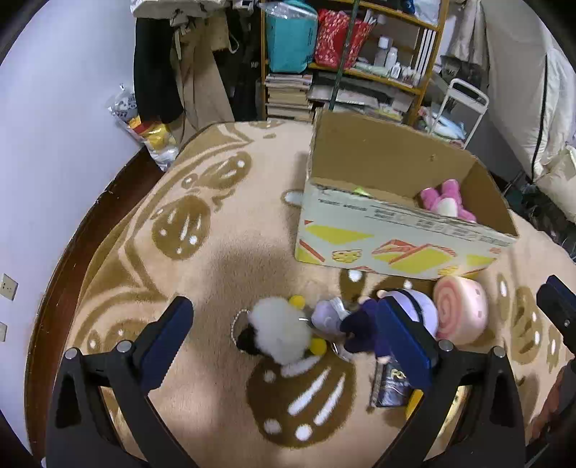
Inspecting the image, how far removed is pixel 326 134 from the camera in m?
0.251

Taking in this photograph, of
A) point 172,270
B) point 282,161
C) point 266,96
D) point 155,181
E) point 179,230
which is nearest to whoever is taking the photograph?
point 172,270

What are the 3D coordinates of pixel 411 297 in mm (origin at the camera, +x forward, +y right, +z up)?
(180, 120, -60)

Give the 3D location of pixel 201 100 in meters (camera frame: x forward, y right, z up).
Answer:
(0.782, -0.361, 0.579)

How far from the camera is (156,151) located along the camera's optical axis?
0.859 meters

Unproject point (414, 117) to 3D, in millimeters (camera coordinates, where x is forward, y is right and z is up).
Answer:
(756, 571, 515)

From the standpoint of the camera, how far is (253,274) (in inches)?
9.12

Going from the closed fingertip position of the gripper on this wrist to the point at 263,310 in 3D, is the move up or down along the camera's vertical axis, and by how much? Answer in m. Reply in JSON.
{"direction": "down", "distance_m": 0.027}

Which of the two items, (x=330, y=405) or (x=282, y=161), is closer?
(x=330, y=405)

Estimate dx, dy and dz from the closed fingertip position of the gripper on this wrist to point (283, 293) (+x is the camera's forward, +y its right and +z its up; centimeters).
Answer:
(9.0, -0.1, -2.5)

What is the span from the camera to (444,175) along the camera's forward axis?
0.828 feet

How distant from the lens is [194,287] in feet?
0.746

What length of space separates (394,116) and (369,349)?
100.3 centimetres

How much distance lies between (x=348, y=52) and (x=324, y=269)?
2.771 feet

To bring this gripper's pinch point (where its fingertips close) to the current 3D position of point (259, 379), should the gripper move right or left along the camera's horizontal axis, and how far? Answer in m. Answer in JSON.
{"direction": "left", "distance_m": 0.024}

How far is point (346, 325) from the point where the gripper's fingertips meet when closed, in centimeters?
8.8

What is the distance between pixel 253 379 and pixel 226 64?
1.071 meters

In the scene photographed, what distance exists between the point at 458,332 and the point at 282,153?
0.350 meters

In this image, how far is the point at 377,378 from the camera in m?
0.178

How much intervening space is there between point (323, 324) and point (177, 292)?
163mm

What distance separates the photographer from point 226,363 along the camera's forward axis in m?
0.182

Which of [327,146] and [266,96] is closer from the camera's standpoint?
[327,146]

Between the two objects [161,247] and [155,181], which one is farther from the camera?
[155,181]

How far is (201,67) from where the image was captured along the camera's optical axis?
2.128 feet

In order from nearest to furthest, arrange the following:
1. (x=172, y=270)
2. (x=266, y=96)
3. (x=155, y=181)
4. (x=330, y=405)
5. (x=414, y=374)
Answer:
(x=414, y=374) → (x=330, y=405) → (x=172, y=270) → (x=266, y=96) → (x=155, y=181)

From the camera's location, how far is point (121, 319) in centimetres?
20.4

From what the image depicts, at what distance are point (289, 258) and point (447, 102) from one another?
1.089 m
